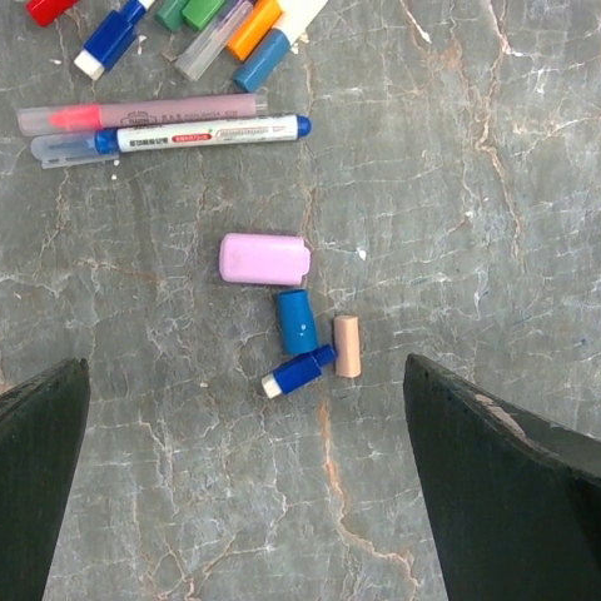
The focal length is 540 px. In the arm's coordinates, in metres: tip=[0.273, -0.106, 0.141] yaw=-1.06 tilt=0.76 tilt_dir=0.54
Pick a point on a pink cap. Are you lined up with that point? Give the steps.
Pink cap: at (263, 259)
Going straight down, the gripper lands at: (253, 307)
Gap right in the picture ≈ 0.005 m
Gap up in the picture ≈ 0.026 m
Picture right, in the arm's axes = (cos(yaw), sin(yaw)) = (cos(-1.06), sin(-1.06)) = (0.489, -0.872)
Picture up, in the arm's axes = (-sin(yaw), cos(yaw)) = (0.872, 0.489)
Move = gap right × picture right + gap up × picture up = 0.005 × (0.489, -0.872) + 0.026 × (0.872, 0.489) = (0.025, 0.008) m
New position = tip + move = (0.273, -0.106) + (0.025, 0.008) = (0.298, -0.098) m
Length of the move = √(0.025² + 0.008²) = 0.026 m
Lined up (within 0.02 m)? 0.026 ≥ 0.02, so no
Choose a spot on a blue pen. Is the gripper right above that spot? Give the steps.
Blue pen: at (64, 149)
Going straight down, the gripper lands at: (253, 307)
Gap right in the picture ≈ -0.092 m
Gap up in the picture ≈ 0.080 m
Picture right, in the arm's axes = (cos(yaw), sin(yaw)) = (cos(-1.06), sin(-1.06)) = (0.489, -0.872)
Picture up, in the arm's axes = (-sin(yaw), cos(yaw)) = (0.872, 0.489)
Move = gap right × picture right + gap up × picture up = -0.092 × (0.489, -0.872) + 0.080 × (0.872, 0.489) = (0.025, 0.119) m
New position = tip + move = (0.273, -0.106) + (0.025, 0.119) = (0.298, 0.013) m
Length of the move = √(0.025² + 0.119²) = 0.122 m
Lined up (within 0.02 m)? 0.122 ≥ 0.02, so no
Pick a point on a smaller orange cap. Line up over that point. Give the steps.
Smaller orange cap: at (248, 36)
Going straight down, the gripper lands at: (253, 307)
Gap right in the picture ≈ -0.001 m
Gap up in the picture ≈ 0.130 m
Picture right, in the arm's axes = (cos(yaw), sin(yaw)) = (cos(-1.06), sin(-1.06)) = (0.489, -0.872)
Picture up, in the arm's axes = (-sin(yaw), cos(yaw)) = (0.872, 0.489)
Move = gap right × picture right + gap up × picture up = -0.001 × (0.489, -0.872) + 0.130 × (0.872, 0.489) = (0.113, 0.064) m
New position = tip + move = (0.273, -0.106) + (0.113, 0.064) = (0.386, -0.042) m
Length of the move = √(0.113² + 0.064²) = 0.130 m
Lined up already (within 0.02 m)? 0.130 ≥ 0.02, so no
